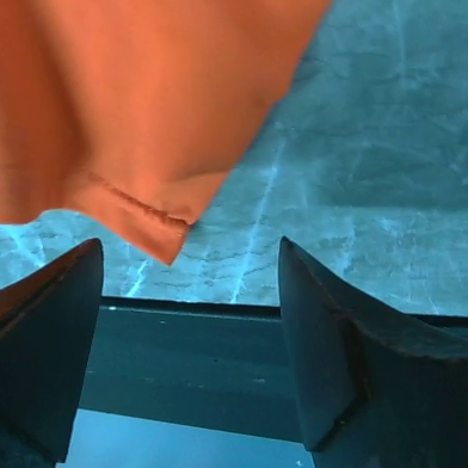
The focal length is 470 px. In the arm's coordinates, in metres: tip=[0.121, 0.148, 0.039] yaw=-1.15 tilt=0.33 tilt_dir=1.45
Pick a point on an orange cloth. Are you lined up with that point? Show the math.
Orange cloth: at (98, 57)
Spot straight below the gripper: (215, 192)
Error right in the picture ≈ -0.038 m
Error up in the picture ≈ 0.048 m
Picture right, in the arm's axes = (cos(yaw), sin(yaw)) = (cos(-1.15), sin(-1.15)) = (0.408, -0.913)
Picture up, in the arm's axes = (-sin(yaw), cos(yaw)) = (0.913, 0.408)
Move = error right · picture right + error up · picture up = -0.038 · (0.408, -0.913) + 0.048 · (0.913, 0.408) = (0.028, 0.054) m
Target = tip + move = (0.121, 0.148) + (0.028, 0.054) = (0.149, 0.202) m
Distance to move = √(0.028² + 0.054²) = 0.061 m
Lined up (within 0.02 m)? 0.061 ≥ 0.02, so no
